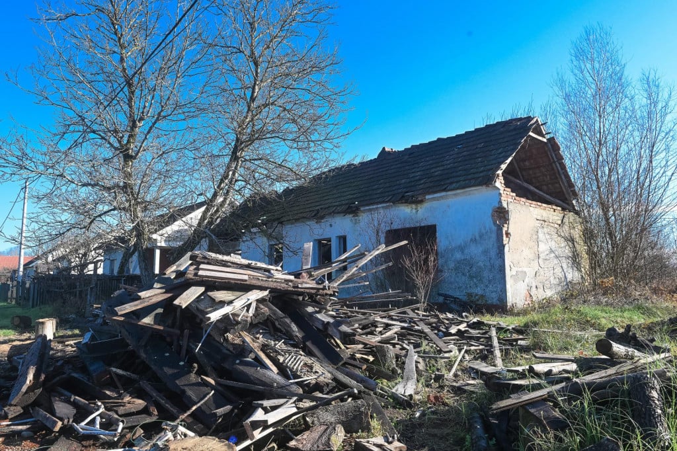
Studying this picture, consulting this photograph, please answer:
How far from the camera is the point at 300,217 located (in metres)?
15.7

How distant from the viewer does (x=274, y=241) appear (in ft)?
51.9

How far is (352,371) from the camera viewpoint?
5.24 metres

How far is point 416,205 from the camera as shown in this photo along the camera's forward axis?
42.3 feet

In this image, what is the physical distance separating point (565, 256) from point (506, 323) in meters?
6.03

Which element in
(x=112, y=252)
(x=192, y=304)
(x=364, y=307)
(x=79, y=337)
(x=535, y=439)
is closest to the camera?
(x=535, y=439)

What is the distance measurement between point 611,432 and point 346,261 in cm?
570

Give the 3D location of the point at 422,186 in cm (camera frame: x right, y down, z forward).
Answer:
(254, -116, 1288)

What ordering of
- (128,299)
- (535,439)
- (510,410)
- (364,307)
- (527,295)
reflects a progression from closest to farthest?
(535,439) → (510,410) → (128,299) → (364,307) → (527,295)

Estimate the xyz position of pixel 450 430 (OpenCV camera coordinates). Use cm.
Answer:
(111, 204, 425)

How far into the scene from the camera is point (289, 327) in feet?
18.5

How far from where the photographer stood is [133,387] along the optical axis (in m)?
4.75

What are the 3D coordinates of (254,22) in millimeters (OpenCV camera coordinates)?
(-2403, -5797, 12203)

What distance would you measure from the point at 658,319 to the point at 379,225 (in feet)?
23.8

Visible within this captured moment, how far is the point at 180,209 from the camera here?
485 inches

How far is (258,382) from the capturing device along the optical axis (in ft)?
14.7

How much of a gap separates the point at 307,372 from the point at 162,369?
1.60 metres

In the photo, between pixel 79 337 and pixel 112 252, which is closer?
pixel 79 337

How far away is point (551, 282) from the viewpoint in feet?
42.3

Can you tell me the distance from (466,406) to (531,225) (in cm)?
926

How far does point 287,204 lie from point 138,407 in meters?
13.0

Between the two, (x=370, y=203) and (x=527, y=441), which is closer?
(x=527, y=441)

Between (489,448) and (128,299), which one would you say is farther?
(128,299)
